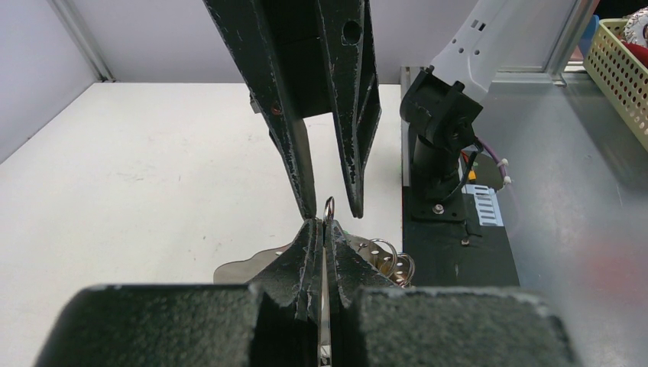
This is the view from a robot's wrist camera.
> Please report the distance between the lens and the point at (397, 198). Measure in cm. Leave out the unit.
46.5
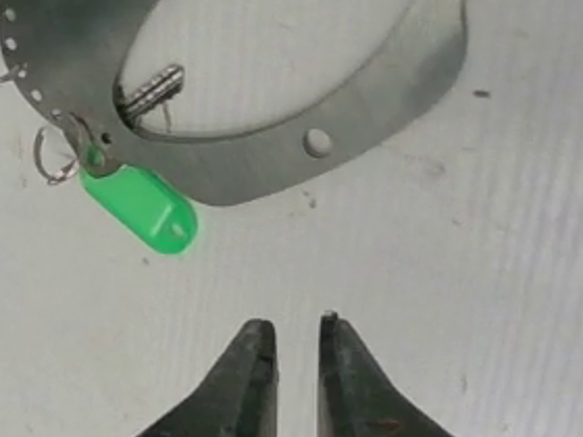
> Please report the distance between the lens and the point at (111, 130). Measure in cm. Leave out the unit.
29.5
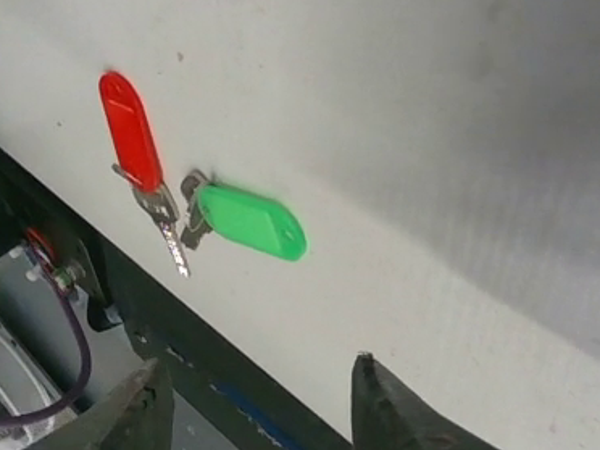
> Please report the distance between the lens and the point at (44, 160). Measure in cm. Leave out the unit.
35.7
